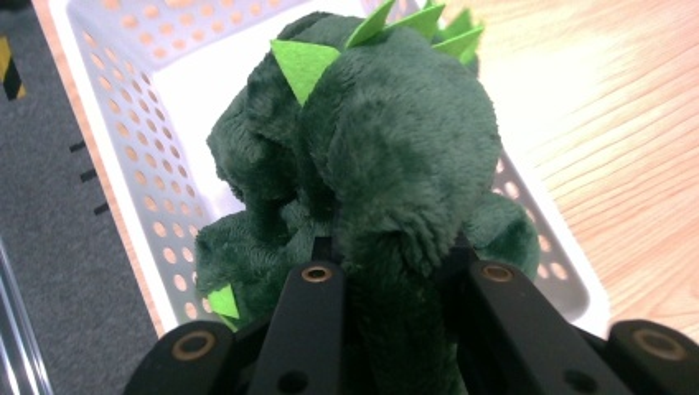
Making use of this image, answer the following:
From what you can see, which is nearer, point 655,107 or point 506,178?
point 506,178

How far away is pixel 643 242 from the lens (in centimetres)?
22.1

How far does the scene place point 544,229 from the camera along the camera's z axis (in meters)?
0.157

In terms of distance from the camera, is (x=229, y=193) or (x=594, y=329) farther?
(x=229, y=193)

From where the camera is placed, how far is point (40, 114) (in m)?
0.891

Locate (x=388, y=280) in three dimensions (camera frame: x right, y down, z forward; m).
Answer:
(0.009, 0.018, 0.079)

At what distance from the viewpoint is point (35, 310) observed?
832 mm

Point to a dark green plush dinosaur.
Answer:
(388, 155)

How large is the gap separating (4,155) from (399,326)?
1.187 meters

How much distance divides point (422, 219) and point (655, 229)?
23.0 cm

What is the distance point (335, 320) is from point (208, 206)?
7.52 inches

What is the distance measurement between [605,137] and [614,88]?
0.035 m

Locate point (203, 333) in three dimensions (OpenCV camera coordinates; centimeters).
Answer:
(-2.6, 2.4, 6.3)

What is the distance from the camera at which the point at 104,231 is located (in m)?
0.843

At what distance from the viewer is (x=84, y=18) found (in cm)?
18.9

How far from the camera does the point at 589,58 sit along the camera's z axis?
24.0cm

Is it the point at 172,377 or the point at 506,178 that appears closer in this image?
the point at 172,377

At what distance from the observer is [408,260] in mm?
78
